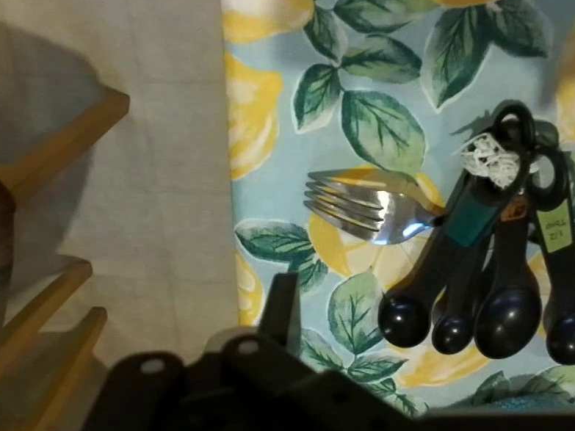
Which one is less deep in the scene, the spot at (23, 141) or the silver fork? Tell me briefly.
Answer: Should be the silver fork.
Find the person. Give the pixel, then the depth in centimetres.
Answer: The camera can't see the person from here.
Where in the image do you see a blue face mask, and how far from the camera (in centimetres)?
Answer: The camera can't see the blue face mask from here.
